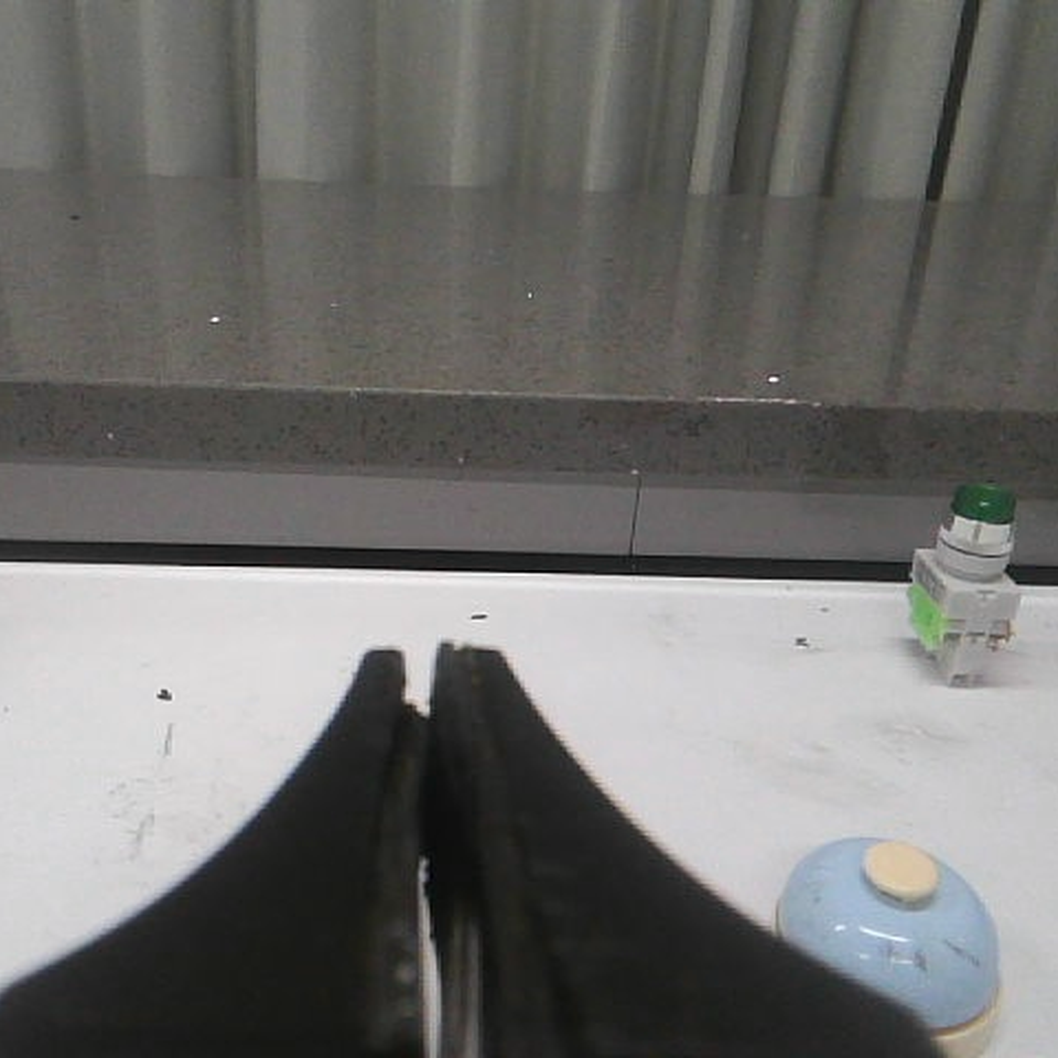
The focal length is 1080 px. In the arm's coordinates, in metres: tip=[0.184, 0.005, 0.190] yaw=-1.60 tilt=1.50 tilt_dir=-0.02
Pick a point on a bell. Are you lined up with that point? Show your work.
Bell: at (893, 937)
Spot straight below the gripper: (433, 793)
Offset right in the image ≈ 0.128 m
Offset up in the image ≈ 0.121 m (as if seen from straight overhead; perspective puts the point's pixel below the landing spot)
Image right, in the arm's axes = (cos(yaw), sin(yaw)) = (cos(-1.60), sin(-1.60)) = (-0.029, -1.000)
Image up, in the arm's axes = (-sin(yaw), cos(yaw)) = (1.000, -0.029)
Move = offset right · image right + offset up · image up = 0.128 · (-0.029, -1.000) + 0.121 · (1.000, -0.029) = (0.117, -0.132) m
Goal = tip + move = (0.184, 0.005) + (0.117, -0.132) = (0.301, -0.127) m
Length of the move = √(0.117² + (-0.132)²) = 0.176 m
Lined up (within 0.02 m)? 0.176 ≥ 0.02, so no
